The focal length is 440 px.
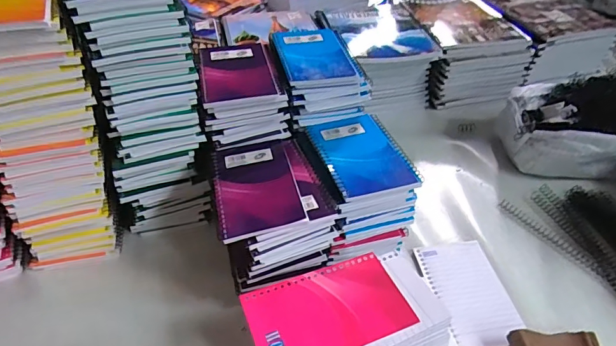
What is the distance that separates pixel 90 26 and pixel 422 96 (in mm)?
535

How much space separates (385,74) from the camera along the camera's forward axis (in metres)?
0.709

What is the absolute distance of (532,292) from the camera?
0.473 m

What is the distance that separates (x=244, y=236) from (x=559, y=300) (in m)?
0.342

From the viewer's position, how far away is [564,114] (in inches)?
22.26

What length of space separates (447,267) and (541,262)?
0.111 metres

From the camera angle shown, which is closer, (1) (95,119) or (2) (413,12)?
(1) (95,119)

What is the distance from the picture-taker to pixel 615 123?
0.589 meters

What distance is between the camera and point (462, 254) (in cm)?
51.1

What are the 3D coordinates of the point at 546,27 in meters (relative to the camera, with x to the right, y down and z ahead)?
(0.397, -0.241, 0.724)

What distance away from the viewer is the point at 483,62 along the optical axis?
0.703m

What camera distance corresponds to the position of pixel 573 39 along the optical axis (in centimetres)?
72.9

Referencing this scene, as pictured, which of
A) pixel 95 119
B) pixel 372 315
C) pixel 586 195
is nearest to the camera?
pixel 372 315

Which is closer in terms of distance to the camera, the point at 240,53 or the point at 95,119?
the point at 95,119

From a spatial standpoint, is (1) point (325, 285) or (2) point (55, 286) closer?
(1) point (325, 285)

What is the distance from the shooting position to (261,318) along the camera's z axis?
0.355 m

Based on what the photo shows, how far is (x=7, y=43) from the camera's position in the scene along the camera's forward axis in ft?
1.139

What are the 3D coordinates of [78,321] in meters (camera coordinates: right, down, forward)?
(-0.236, 0.153, 0.449)

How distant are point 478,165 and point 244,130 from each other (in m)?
0.354

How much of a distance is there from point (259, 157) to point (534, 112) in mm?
391

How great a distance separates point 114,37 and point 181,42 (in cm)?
5.8

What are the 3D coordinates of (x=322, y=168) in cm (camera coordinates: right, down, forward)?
(1.6, -0.5, 46.7)

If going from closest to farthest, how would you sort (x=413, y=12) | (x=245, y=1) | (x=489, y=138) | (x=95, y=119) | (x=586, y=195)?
(x=95, y=119), (x=586, y=195), (x=489, y=138), (x=413, y=12), (x=245, y=1)
